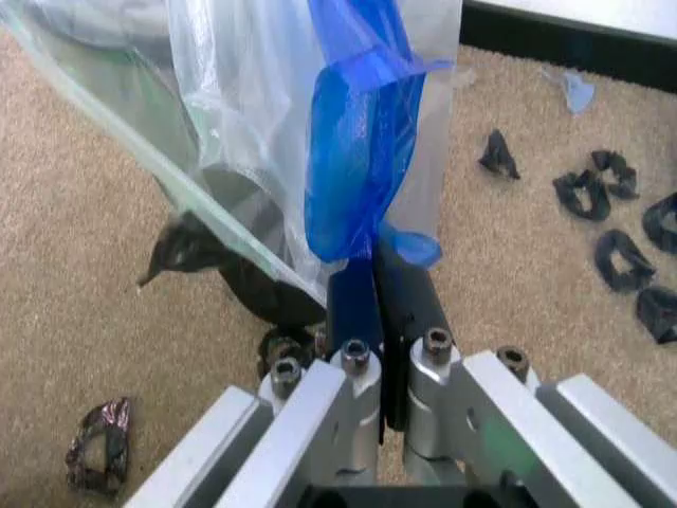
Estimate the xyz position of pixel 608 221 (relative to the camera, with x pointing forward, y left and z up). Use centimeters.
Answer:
(39.4, -31.6, 3.0)

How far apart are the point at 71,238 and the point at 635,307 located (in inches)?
25.32

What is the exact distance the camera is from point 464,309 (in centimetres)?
36.2

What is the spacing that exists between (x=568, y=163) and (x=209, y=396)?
0.468 metres

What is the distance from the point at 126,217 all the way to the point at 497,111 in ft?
1.630

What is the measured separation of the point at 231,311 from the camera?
371 millimetres

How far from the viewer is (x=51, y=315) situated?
37.6 cm

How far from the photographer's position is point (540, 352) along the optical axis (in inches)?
13.44

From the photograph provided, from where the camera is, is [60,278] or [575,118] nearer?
[60,278]

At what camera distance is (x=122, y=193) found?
1.443 ft

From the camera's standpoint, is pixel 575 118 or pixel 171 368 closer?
pixel 171 368

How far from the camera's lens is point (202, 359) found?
1.153ft

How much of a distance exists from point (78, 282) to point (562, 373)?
20.72 inches

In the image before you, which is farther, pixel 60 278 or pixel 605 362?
pixel 60 278

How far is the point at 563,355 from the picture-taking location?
340 millimetres

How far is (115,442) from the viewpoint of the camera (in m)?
0.320

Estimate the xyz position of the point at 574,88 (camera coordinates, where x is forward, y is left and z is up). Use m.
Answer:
(0.467, -0.329, 0.174)
